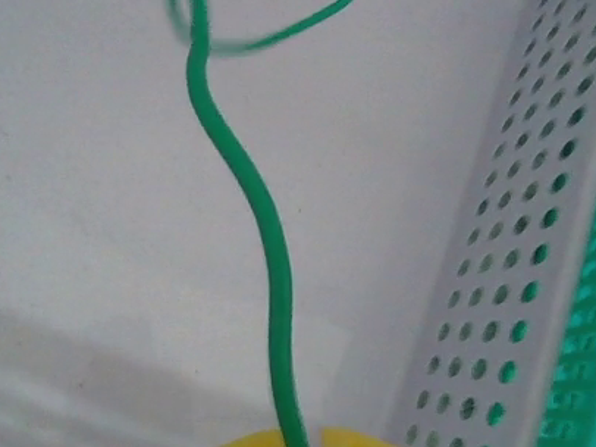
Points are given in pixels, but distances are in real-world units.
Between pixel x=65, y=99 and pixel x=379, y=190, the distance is 5 in.
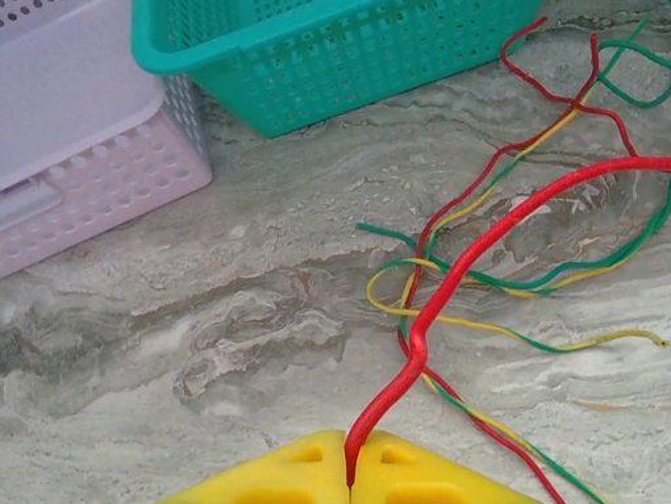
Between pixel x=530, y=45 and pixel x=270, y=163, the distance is 8 in.
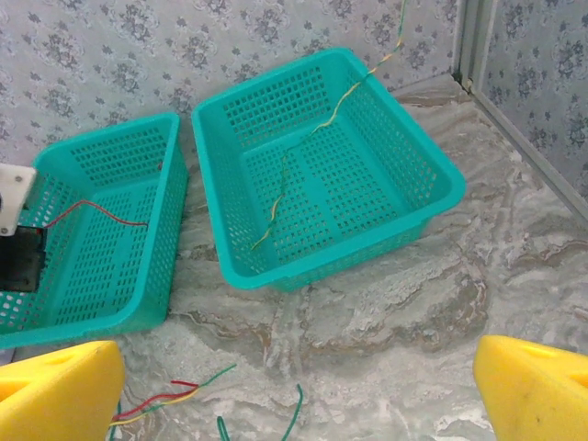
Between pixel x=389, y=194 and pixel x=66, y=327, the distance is 16 in.
